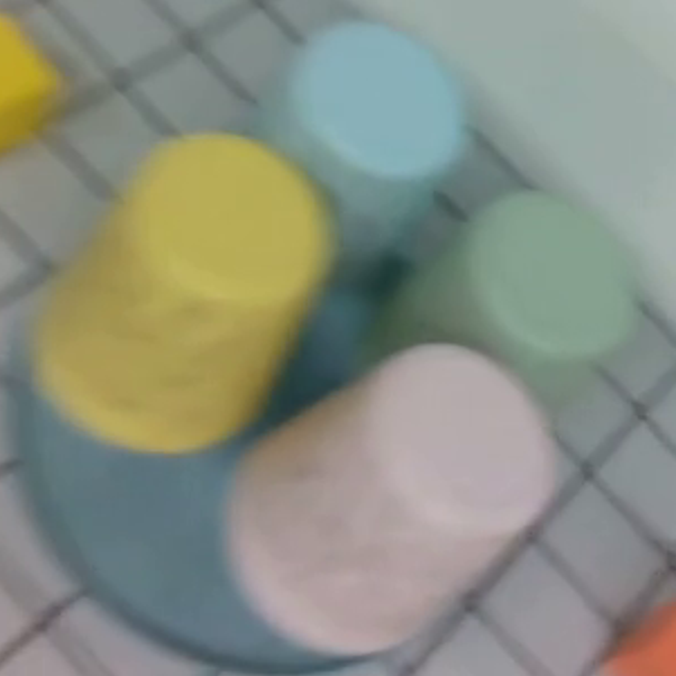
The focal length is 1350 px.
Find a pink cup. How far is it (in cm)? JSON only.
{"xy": [387, 501], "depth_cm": 37.5}
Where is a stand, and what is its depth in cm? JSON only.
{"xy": [104, 510], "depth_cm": 47.9}
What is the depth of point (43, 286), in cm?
51.5
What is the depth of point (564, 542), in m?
0.554
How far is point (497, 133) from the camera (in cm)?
63.7
